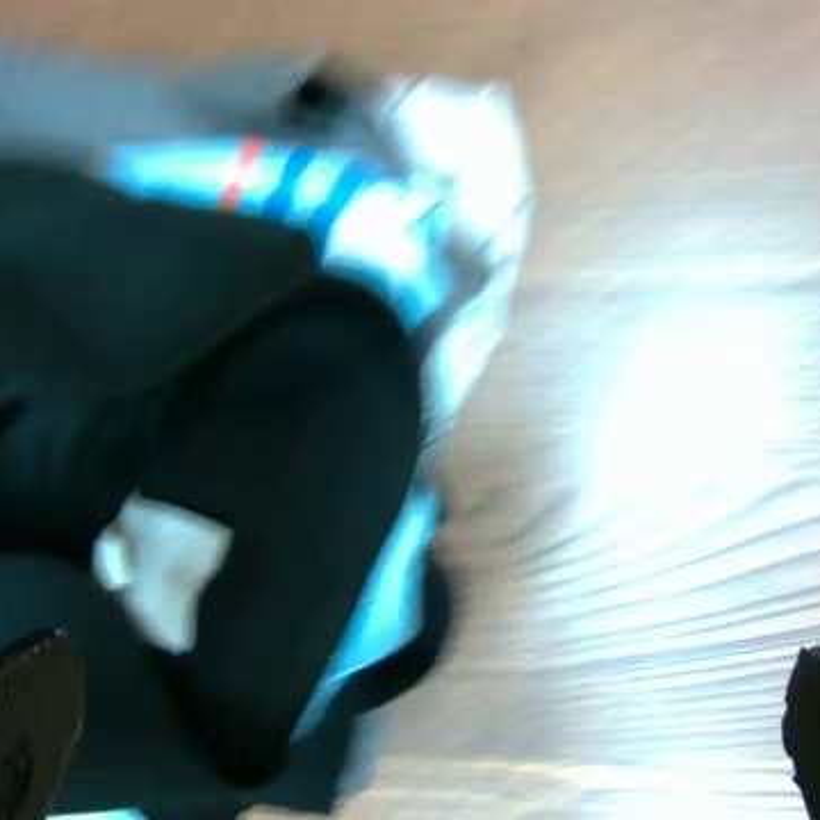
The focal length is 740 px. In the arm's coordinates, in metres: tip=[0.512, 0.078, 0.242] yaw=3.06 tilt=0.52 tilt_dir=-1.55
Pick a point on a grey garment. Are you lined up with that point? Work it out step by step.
Grey garment: at (7, 99)
Spot straight below the gripper: (466, 518)
Gap right in the picture ≈ -0.191 m
Gap up in the picture ≈ 0.175 m
Picture right, in the arm's axes = (cos(yaw), sin(yaw)) = (cos(3.06), sin(3.06)) = (-0.997, 0.082)
Picture up, in the arm's axes = (-sin(yaw), cos(yaw)) = (-0.082, -0.997)
Move = gap right × picture right + gap up × picture up = -0.191 × (-0.997, 0.082) + 0.175 × (-0.082, -0.997) = (0.176, -0.190) m
Target = tip + move = (0.512, 0.078) + (0.176, -0.190) = (0.688, -0.112) m
Distance to move = √(0.176² + (-0.190)²) = 0.259 m
Lined up (within 0.02 m)? 0.259 ≥ 0.02, so no
